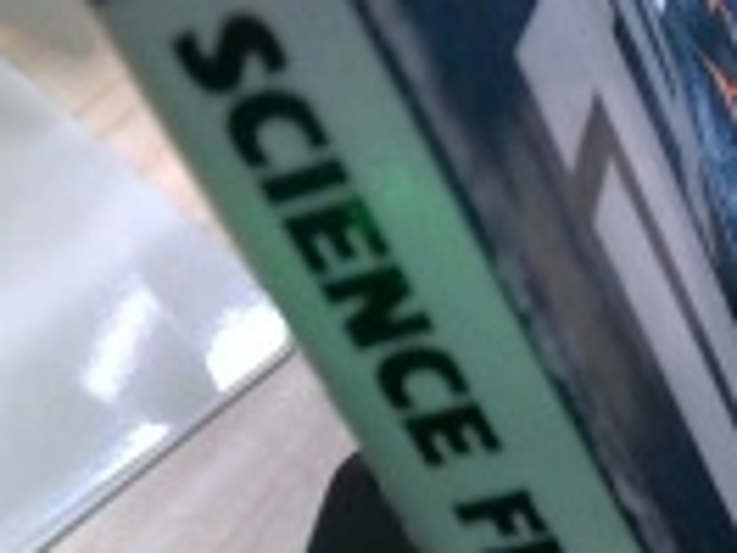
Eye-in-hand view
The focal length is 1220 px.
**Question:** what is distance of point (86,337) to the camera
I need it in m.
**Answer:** 0.268

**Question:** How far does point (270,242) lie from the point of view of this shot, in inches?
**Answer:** 1.8

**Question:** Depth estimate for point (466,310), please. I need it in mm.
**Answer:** 45

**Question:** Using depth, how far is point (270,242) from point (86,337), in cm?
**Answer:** 23.0

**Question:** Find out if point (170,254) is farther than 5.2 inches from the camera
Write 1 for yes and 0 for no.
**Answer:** 1

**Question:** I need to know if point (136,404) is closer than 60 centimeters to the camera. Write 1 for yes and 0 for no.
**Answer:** 1

